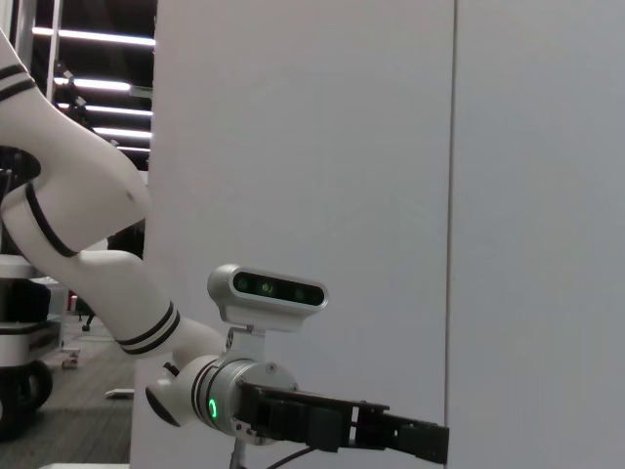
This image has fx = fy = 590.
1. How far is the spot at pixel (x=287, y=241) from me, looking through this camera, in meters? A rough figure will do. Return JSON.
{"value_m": 0.87}
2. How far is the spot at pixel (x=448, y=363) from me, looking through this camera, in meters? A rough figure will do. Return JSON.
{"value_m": 0.89}
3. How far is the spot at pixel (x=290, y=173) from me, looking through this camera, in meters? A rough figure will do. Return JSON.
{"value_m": 0.88}
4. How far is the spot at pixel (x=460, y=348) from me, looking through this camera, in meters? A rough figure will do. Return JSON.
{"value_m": 0.89}
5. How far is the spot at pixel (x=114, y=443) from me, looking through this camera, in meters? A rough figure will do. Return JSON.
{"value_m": 2.51}
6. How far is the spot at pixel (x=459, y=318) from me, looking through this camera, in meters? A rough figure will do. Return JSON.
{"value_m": 0.89}
